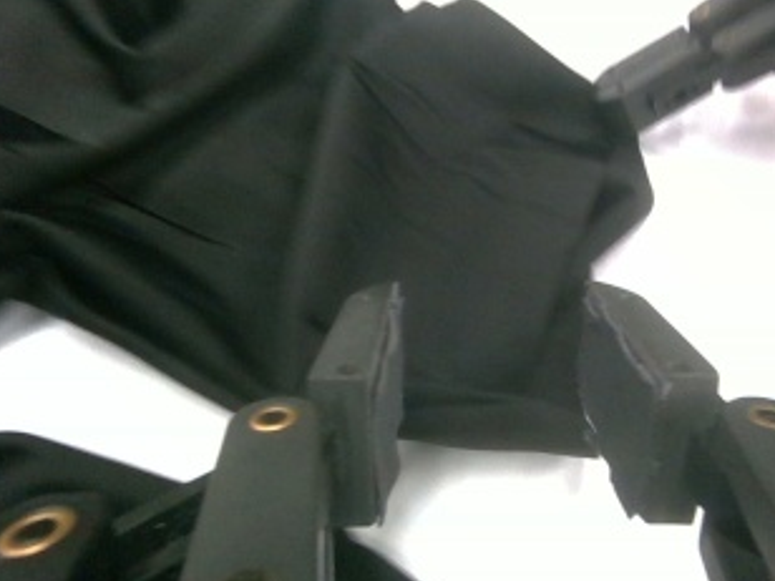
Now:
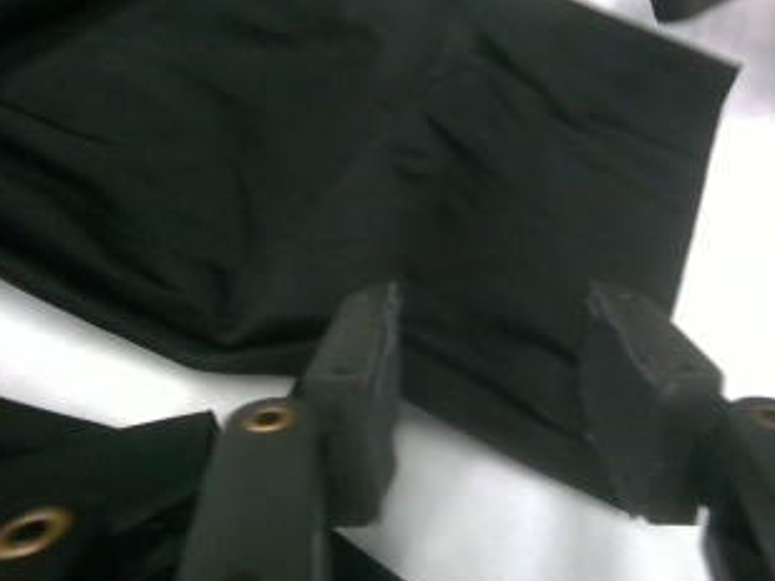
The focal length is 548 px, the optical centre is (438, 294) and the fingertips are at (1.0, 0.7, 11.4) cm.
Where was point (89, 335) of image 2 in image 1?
[182, 395]
